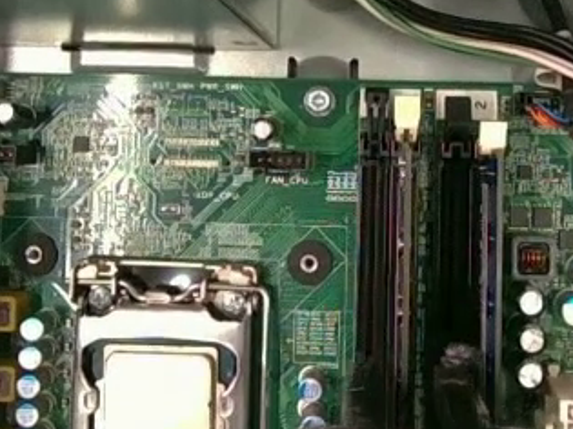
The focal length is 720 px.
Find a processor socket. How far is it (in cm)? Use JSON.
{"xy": [159, 391], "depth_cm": 18.6}
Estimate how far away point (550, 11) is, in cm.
20.3
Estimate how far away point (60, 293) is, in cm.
19.4
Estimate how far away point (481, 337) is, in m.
0.167
